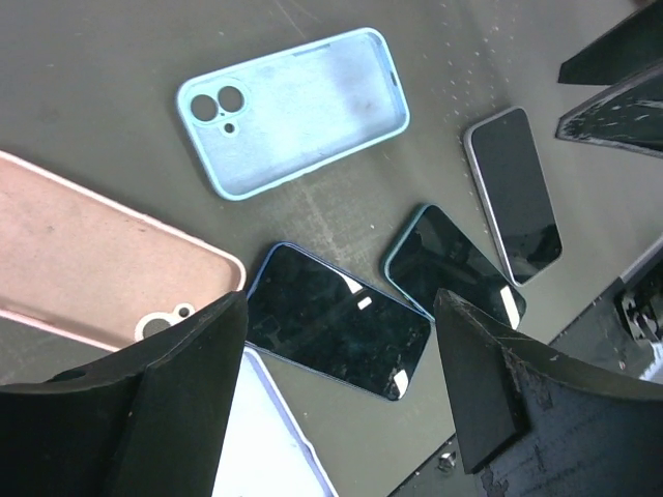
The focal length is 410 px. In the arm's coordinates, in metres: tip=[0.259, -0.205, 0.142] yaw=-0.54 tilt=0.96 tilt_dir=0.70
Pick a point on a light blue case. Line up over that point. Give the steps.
Light blue case: pixel (325, 98)
Where the gripper would land: (264, 282)
Error right in the picture ≈ 0.044 m
Error up in the picture ≈ 0.124 m
Picture right, in the arm's axes = (cos(yaw), sin(yaw)) = (cos(-0.54), sin(-0.54)) = (0.858, -0.514)
Picture up, in the arm's axes = (-sin(yaw), cos(yaw)) = (0.514, 0.858)
Move = error right × picture right + error up × picture up = 0.044 × (0.858, -0.514) + 0.124 × (0.514, 0.858) = (0.101, 0.084) m
Goal = tip + move = (0.259, -0.205) + (0.101, 0.084) = (0.360, -0.121) m
Length of the move = √(0.101² + 0.084²) = 0.131 m
Lined up before the move (within 0.02 m)? 0.131 ≥ 0.02, so no
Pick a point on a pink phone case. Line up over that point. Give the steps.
Pink phone case: pixel (93, 269)
Where the gripper would land: (264, 282)
Error right in the picture ≈ -0.095 m
Error up in the picture ≈ 0.009 m
Picture right, in the arm's axes = (cos(yaw), sin(yaw)) = (cos(-0.54), sin(-0.54)) = (0.858, -0.514)
Picture up, in the arm's axes = (-sin(yaw), cos(yaw)) = (0.514, 0.858)
Move = error right × picture right + error up × picture up = -0.095 × (0.858, -0.514) + 0.009 × (0.514, 0.858) = (-0.077, 0.057) m
Goal = tip + move = (0.259, -0.205) + (-0.077, 0.057) = (0.182, -0.148) m
Length of the move = √((-0.077)² + 0.057²) = 0.096 m
Lined up before the move (within 0.02 m)? 0.096 ≥ 0.02, so no
